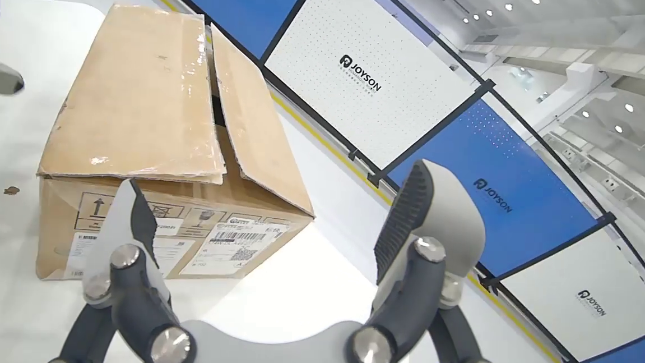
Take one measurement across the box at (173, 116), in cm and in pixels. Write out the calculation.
Real size ≈ 32.1 cm
Opposite edges: (173, 13), (174, 277)
Apparent size = √((174 - 173)² + (277 - 13)²) = 264 px
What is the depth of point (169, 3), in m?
2.258
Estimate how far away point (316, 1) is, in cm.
211.3
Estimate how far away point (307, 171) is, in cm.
175.8
